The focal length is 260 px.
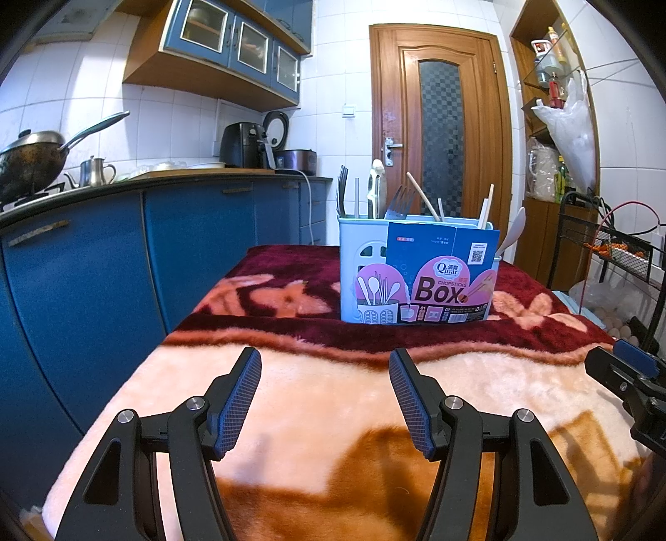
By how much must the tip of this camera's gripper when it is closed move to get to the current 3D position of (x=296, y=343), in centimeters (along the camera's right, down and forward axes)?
(-2.7, 1.9, 9.8)

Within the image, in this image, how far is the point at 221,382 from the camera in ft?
0.283

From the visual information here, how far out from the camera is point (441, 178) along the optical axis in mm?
1295

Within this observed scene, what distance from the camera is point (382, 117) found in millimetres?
1266

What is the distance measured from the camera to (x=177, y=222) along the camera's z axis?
0.589m

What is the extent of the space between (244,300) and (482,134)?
155.5cm

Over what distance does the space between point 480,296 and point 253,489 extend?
0.273m

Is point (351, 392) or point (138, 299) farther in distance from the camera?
point (138, 299)

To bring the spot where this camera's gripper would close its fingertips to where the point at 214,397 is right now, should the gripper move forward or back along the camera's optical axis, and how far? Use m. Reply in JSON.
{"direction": "back", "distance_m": 0.053}

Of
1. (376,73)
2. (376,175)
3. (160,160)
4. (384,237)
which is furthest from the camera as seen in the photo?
(376,73)

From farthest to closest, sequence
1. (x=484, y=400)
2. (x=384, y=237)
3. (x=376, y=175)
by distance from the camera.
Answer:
(x=376, y=175) > (x=384, y=237) > (x=484, y=400)

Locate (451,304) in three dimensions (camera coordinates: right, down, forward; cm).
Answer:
(13.1, 2.1, 24.9)

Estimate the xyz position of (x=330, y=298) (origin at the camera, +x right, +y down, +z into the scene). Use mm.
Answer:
(4, 18, 329)

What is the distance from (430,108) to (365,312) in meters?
1.490

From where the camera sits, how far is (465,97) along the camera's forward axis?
1.048 m

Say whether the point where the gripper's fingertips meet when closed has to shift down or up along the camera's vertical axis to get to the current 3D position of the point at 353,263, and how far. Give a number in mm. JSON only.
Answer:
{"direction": "up", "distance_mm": 56}

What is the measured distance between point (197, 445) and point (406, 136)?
5.218 feet

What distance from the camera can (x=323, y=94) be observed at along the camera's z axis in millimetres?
1333

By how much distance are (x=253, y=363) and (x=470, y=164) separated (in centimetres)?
157.3

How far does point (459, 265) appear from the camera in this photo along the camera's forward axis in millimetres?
227

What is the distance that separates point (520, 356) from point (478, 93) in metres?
1.611

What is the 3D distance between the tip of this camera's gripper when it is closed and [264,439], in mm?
71

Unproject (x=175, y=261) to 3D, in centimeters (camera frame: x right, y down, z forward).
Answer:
(-40.9, -6.4, 60.7)

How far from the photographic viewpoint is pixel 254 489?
10.0 cm

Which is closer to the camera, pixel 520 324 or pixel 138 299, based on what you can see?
pixel 520 324

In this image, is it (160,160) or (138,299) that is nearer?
(138,299)

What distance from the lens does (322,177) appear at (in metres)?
1.413
